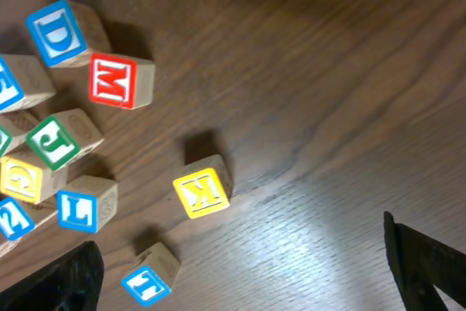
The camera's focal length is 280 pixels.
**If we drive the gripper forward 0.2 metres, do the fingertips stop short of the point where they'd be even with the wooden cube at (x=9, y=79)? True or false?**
False.

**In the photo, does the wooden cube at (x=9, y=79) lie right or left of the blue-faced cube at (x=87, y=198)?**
Left.

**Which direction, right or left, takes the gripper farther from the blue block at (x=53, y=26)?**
Right.

